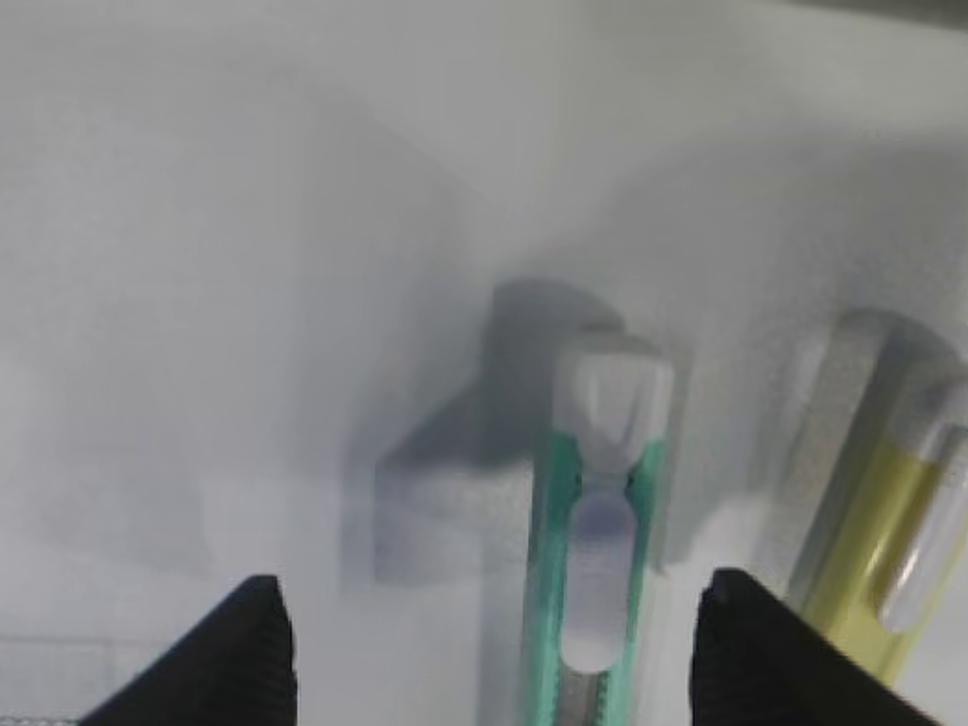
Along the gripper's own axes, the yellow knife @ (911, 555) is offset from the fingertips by 5.8 cm to the right, 0.3 cm up and 0.5 cm forward.
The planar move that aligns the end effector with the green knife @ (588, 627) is 1.4 cm to the right and 0.7 cm down.
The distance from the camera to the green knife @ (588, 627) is 12.7 cm.
